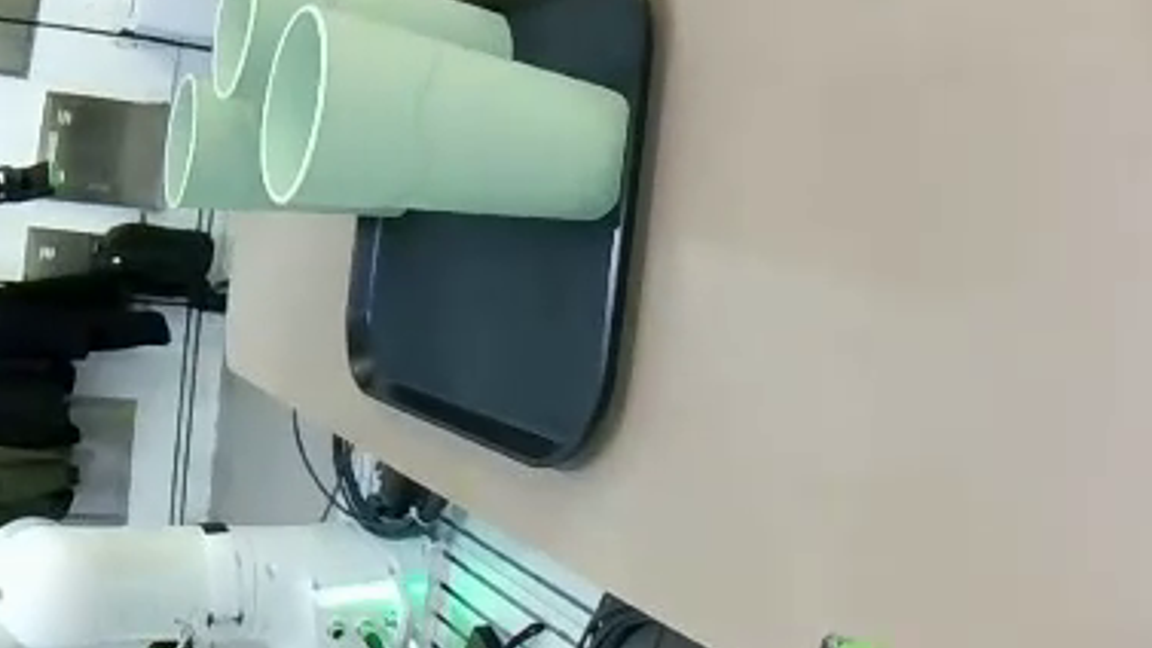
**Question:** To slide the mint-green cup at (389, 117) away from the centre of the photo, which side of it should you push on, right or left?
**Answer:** right

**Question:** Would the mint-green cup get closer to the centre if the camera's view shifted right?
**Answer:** no

